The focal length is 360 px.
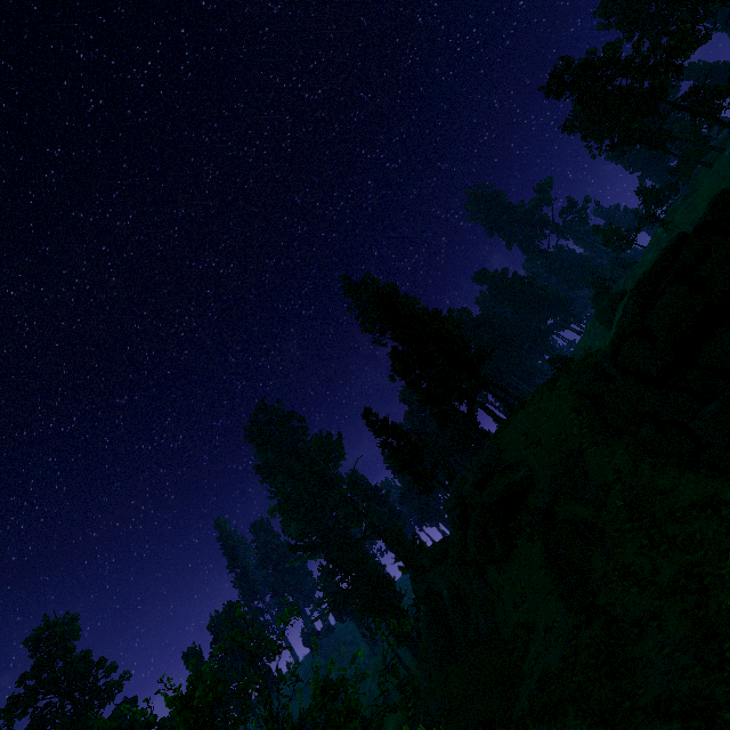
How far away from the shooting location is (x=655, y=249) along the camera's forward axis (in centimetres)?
5800

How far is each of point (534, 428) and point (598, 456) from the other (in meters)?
4.07

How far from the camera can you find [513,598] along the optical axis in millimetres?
20719

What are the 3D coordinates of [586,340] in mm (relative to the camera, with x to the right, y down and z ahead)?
(44788, -4951, 73688)

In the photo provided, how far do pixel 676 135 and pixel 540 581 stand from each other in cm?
10092

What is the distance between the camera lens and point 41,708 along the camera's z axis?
6325 cm

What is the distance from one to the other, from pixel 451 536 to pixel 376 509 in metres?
35.1

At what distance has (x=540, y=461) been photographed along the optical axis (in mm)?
19141

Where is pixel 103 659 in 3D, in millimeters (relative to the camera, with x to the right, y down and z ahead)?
(-51010, 57456, 71125)

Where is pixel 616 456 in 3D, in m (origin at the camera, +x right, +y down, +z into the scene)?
(10.85, 3.96, 15.74)

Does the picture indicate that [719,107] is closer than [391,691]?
Yes

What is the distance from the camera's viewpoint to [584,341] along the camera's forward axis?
246 ft

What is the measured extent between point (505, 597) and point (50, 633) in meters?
94.0

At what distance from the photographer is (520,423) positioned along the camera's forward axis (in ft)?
72.3

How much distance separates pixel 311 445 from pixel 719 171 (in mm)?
74865

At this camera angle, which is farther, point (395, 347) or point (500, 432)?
point (395, 347)

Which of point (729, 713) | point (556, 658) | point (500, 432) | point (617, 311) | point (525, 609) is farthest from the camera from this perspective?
point (617, 311)

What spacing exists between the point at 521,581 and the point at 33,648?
96007mm

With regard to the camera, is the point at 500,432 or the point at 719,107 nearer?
the point at 500,432

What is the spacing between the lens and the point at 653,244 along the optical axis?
60125mm

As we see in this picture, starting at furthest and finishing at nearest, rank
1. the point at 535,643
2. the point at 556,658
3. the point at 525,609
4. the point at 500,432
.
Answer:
the point at 500,432 → the point at 525,609 → the point at 535,643 → the point at 556,658

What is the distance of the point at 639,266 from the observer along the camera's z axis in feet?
202

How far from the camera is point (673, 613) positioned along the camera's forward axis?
1130 cm
